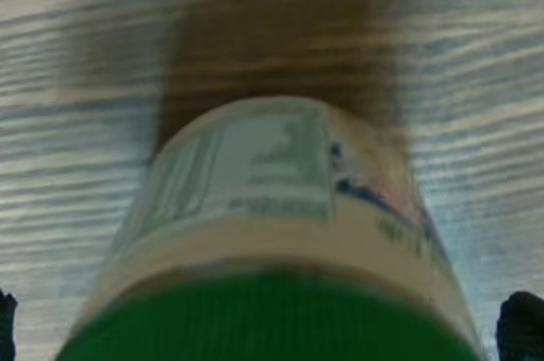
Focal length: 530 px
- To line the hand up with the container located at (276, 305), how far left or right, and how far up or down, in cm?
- 0.1 cm to the right, then 2.8 cm up
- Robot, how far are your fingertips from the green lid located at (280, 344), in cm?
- approx. 4.1 cm
